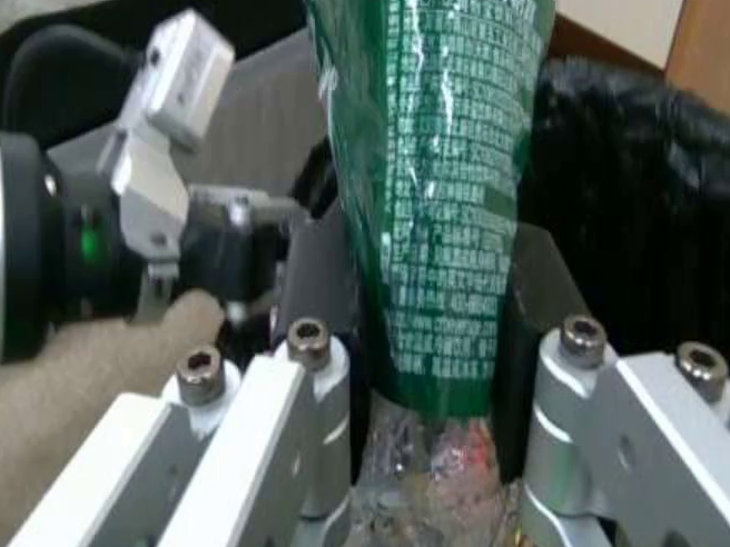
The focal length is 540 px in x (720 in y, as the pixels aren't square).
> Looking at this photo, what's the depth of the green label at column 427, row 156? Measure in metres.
about 0.095 m
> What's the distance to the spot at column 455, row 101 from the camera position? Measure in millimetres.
about 95 mm
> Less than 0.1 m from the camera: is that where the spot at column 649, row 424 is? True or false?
true
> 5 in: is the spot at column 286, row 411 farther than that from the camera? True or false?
false
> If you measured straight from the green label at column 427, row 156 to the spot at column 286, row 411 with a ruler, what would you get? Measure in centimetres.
about 4.3 cm
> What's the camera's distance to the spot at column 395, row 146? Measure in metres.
about 0.097 m
